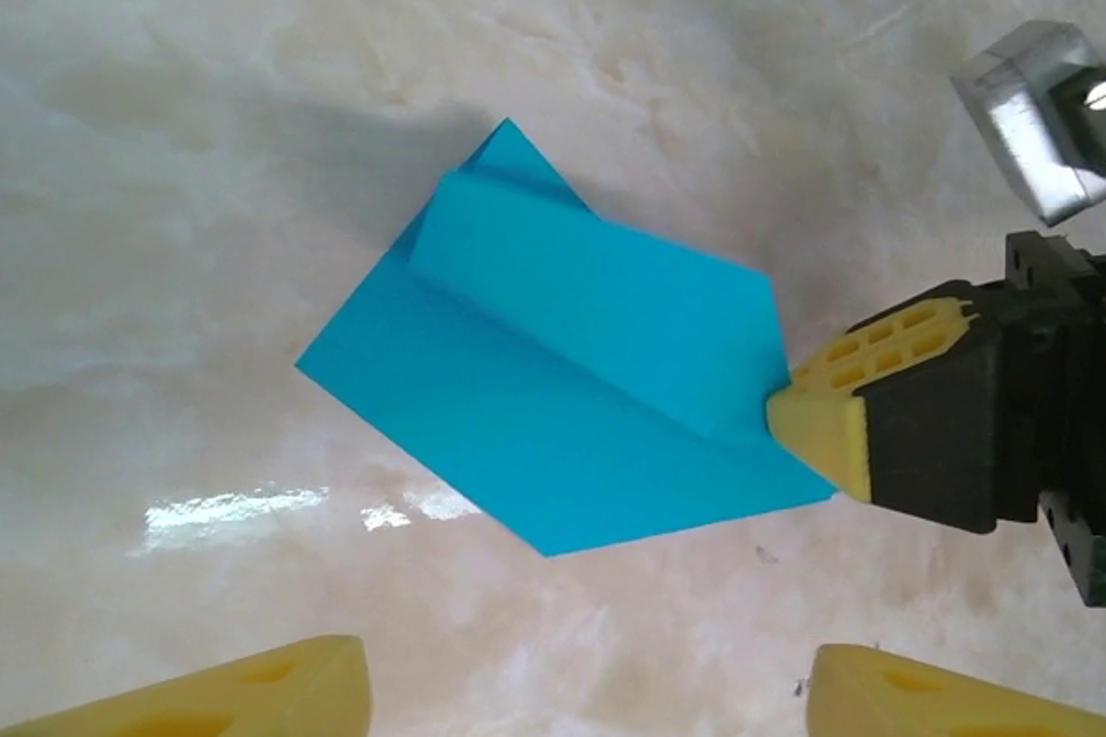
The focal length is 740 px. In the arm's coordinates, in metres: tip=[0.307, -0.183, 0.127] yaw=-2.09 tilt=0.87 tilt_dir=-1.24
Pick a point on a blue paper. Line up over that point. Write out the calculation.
Blue paper: at (562, 420)
Spot straight below the gripper: (311, 600)
Error right in the picture ≈ 0.063 m
Error up in the picture ≈ 0.049 m
Picture right, in the arm's axes = (cos(yaw), sin(yaw)) = (cos(-2.09), sin(-2.09)) = (-0.496, -0.868)
Picture up, in the arm's axes = (-sin(yaw), cos(yaw)) = (0.868, -0.496)
Move = error right · picture right + error up · picture up = 0.063 · (-0.496, -0.868) + 0.049 · (0.868, -0.496) = (0.011, -0.079) m
New position = tip + move = (0.307, -0.183) + (0.011, -0.079) = (0.318, -0.262) m
Distance to move = √(0.011² + (-0.079)²) = 0.080 m
Lined up to begin with (within 0.02 m)? 0.080 ≥ 0.02, so no
